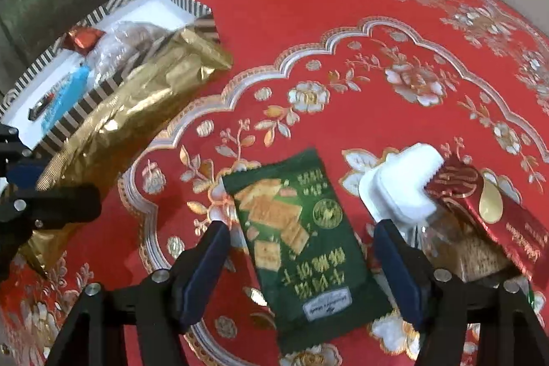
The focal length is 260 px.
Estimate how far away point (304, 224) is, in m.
0.115
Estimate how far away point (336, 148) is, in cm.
14.6
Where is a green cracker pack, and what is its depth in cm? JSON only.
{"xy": [303, 238], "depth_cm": 11.1}
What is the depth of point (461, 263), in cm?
9.0
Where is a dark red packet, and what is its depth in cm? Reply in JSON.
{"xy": [496, 217], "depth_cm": 8.9}
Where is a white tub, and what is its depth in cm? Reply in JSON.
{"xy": [401, 184], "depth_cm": 11.6}
